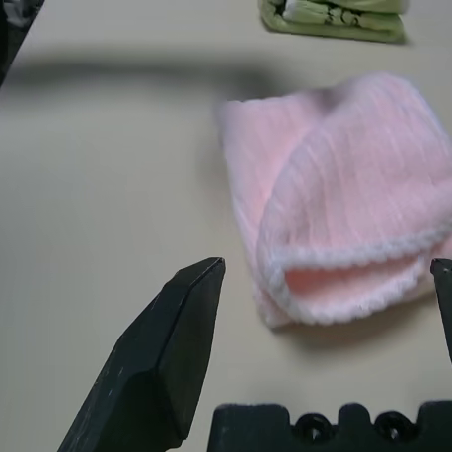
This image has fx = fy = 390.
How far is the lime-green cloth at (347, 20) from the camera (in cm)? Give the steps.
True span ≈ 16.6 cm
Opposite edges: (261, 13), (402, 26)
Span in pixels = sqrt((402 - 261)^2 + (26 - 13)^2) = 142 px
Distance = focal length * true span / span in pixels = 390 * 16.6 / 142 = 45.6 cm
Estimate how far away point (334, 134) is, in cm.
22.2
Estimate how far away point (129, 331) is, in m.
0.09
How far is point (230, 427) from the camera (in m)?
0.06
